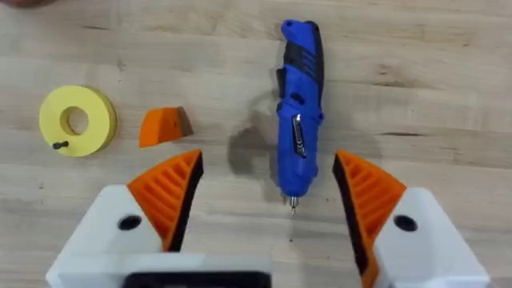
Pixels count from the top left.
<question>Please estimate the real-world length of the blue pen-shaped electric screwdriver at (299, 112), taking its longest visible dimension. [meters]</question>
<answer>0.201</answer>
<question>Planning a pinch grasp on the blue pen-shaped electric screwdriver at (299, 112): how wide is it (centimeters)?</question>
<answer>5.2</answer>
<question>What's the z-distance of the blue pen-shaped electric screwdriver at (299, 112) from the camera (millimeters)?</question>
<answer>329</answer>
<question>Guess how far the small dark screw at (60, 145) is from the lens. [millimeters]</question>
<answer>353</answer>
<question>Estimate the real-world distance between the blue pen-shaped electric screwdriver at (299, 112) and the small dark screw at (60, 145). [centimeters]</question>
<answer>28.9</answer>
